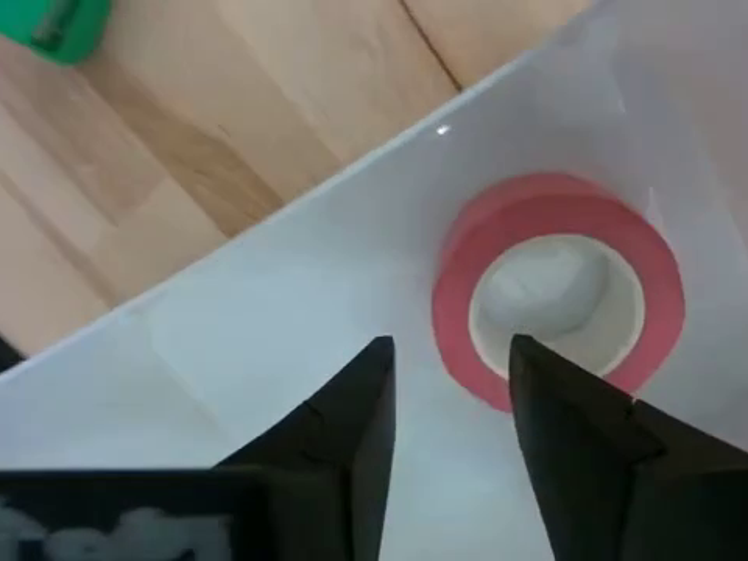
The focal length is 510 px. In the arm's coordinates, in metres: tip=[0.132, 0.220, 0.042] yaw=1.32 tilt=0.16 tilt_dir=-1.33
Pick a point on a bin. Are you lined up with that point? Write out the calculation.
Bin: at (698, 94)
Spot straight below the gripper: (467, 328)
Offset right in the picture ~ 0.055 m
Offset up in the picture ~ 0.051 m
Picture right, in the arm's axes = (cos(yaw), sin(yaw)) = (cos(1.32), sin(1.32)) = (0.248, 0.969)
Picture up, in the arm's axes = (-sin(yaw), cos(yaw)) = (-0.969, 0.248)
Move = offset right * picture right + offset up * picture up = 0.055 * (0.248, 0.969) + 0.051 * (-0.969, 0.248) = (-0.036, 0.066) m
Target = tip + move = (0.132, 0.220) + (-0.036, 0.066) = (0.096, 0.286) m
Distance to move = sqrt((-0.036)**2 + 0.066**2) = 0.075 m
Lined up (within 0.02 m)? 0.075 >= 0.02, so no
